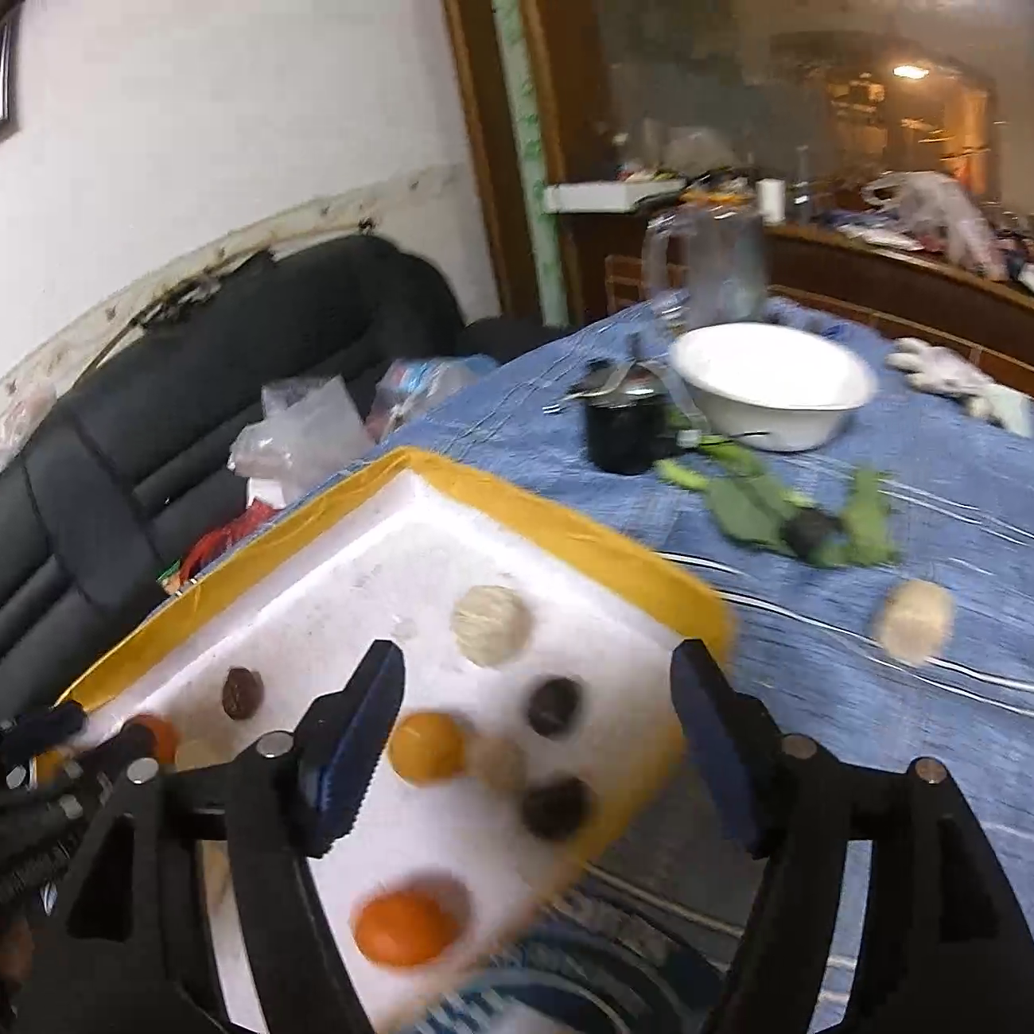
The dark fruit at (556,701) has a width of 1.8 cm.
Measured from the camera, the dark fruit at (556,701) is 17.6 cm away.
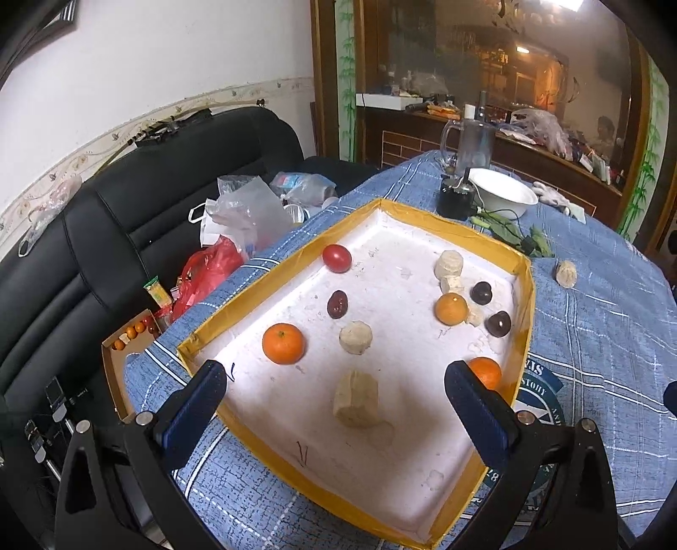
The red fruit at (337,258) has a width of 3.0 cm.
Measured from the camera, the tray at (403,478) is 13.8 cm away.
